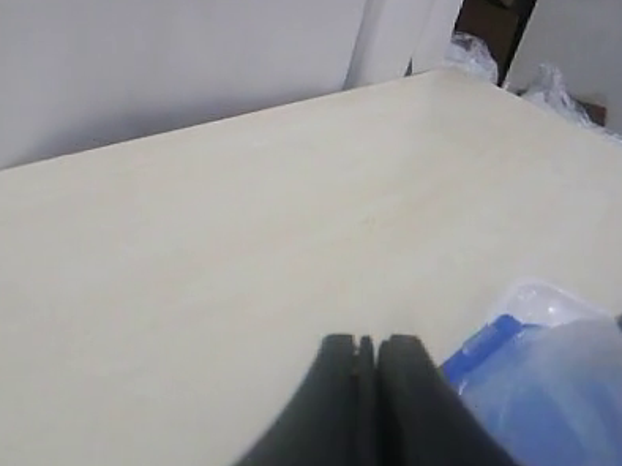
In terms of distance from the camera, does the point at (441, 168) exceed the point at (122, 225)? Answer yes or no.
yes
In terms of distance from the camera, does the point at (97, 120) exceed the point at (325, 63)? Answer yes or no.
no
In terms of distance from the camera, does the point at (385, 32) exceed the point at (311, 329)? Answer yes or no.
yes
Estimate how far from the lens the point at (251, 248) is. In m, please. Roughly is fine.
0.49 m
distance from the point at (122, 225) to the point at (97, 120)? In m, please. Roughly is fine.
0.12 m
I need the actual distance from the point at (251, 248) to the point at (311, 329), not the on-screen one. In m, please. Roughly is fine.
0.08 m
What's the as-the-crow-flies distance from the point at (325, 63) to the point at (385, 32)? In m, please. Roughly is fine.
0.11 m
